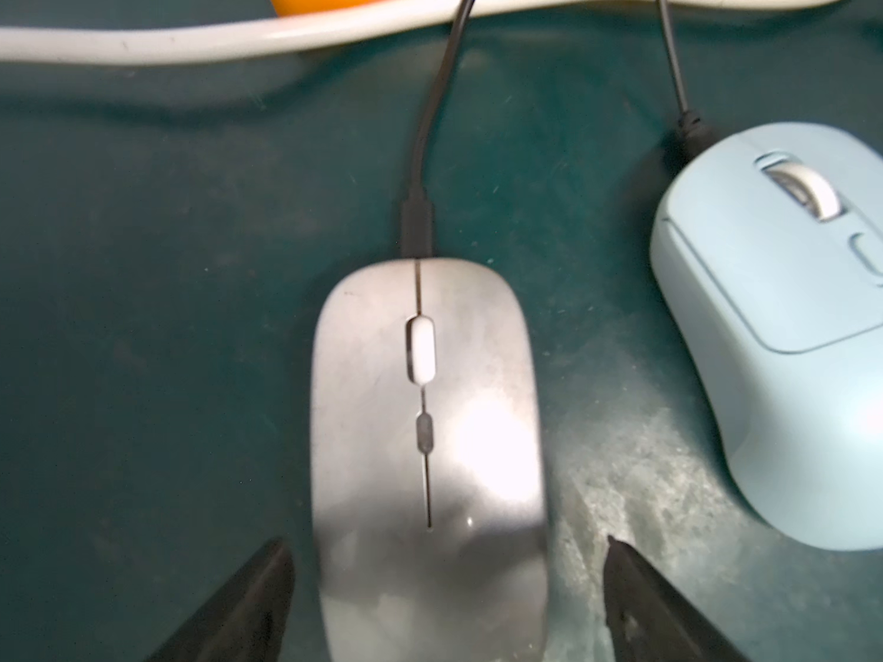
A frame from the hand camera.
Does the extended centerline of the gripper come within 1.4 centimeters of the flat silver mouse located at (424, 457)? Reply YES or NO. NO
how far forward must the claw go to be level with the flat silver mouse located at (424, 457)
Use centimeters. about 0.8 centimeters
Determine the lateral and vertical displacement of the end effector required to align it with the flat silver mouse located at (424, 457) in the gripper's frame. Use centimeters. 0.5 centimeters to the left and 2.5 centimeters up
